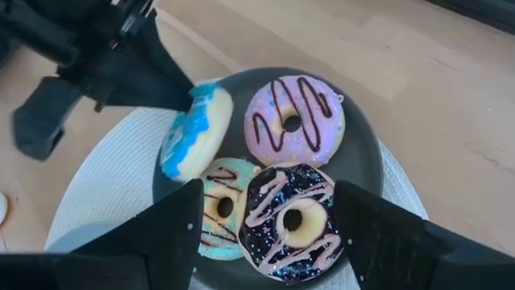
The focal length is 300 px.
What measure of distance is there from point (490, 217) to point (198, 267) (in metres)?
0.218

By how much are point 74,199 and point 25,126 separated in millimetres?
177

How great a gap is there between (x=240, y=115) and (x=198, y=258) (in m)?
0.136

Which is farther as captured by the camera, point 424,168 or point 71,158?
point 71,158

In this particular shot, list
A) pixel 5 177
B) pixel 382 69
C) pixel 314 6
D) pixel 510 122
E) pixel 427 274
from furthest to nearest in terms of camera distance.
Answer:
pixel 5 177 → pixel 314 6 → pixel 382 69 → pixel 510 122 → pixel 427 274

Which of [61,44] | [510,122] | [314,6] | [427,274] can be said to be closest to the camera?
[427,274]

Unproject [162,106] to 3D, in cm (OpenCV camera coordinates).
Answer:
(-7.9, -3.2, 24.7)

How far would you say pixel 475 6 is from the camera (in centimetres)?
26.2

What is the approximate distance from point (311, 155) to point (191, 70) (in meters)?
0.183

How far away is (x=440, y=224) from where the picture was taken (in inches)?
8.67

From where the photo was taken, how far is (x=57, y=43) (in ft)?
0.636

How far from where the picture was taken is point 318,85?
0.253 meters

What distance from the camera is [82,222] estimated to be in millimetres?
308

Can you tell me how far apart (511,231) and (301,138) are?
15.4 centimetres

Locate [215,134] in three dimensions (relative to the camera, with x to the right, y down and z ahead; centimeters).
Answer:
(-3.3, -0.7, 23.1)

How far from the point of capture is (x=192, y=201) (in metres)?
0.087

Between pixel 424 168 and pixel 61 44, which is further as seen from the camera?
pixel 424 168

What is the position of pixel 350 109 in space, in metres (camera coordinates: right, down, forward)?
(0.076, -0.029, 0.250)

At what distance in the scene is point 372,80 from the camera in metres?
0.274

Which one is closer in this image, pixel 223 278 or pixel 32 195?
pixel 223 278

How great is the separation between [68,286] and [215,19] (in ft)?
1.192

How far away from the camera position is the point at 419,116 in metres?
0.252

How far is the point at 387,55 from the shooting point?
0.915ft
